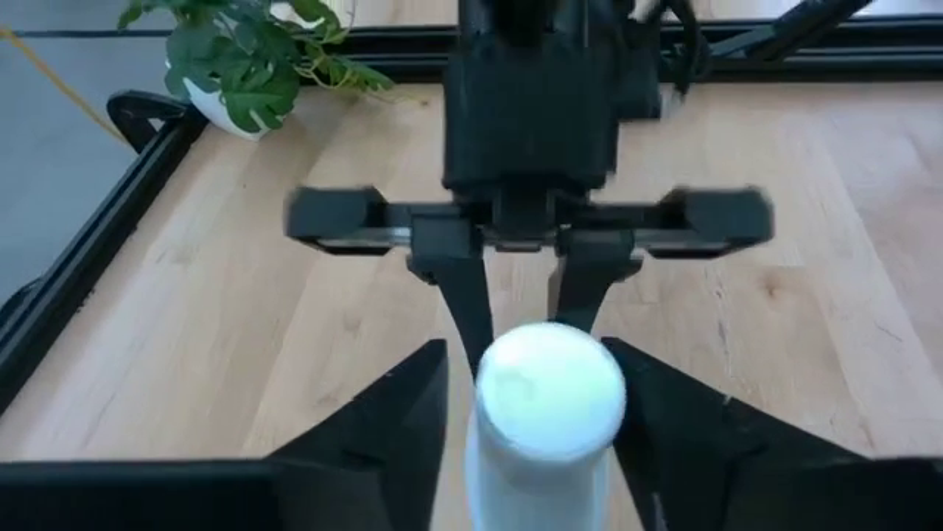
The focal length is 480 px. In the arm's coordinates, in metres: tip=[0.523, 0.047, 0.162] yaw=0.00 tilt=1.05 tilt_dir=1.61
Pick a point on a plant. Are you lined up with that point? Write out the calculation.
Plant: at (243, 52)
Going straight down, the gripper lands at: (521, 519)
Offset right in the picture ≈ -0.182 m
Offset up in the picture ≈ 0.284 m
Picture right, in the arm's axes = (cos(yaw), sin(yaw)) = (cos(0.00), sin(0.00)) = (1.000, 0.000)
Picture up, in the arm's axes = (-sin(yaw), cos(yaw)) = (0.000, 1.000)
Move = offset right · picture right + offset up · picture up = -0.182 · (1.000, 0.000) + 0.284 · (0.000, 1.000) = (-0.182, 0.284) m
New position = tip + move = (0.523, 0.047) + (-0.182, 0.284) = (0.341, 0.331) m
Distance to move = √((-0.182)² + 0.284²) = 0.337 m
Lined up (within 0.02 m)? 0.337 ≥ 0.02, so no
